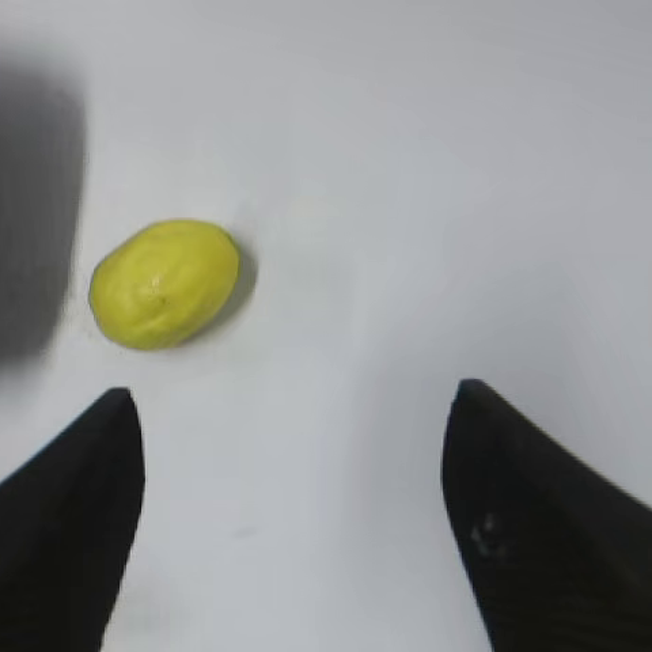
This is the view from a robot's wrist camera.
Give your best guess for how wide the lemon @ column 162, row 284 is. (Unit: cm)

A gripper closing on the lemon @ column 162, row 284 needs an opening of about 8.1 centimetres.

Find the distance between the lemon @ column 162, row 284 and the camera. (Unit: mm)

The z-distance from the camera to the lemon @ column 162, row 284 is 320 millimetres.

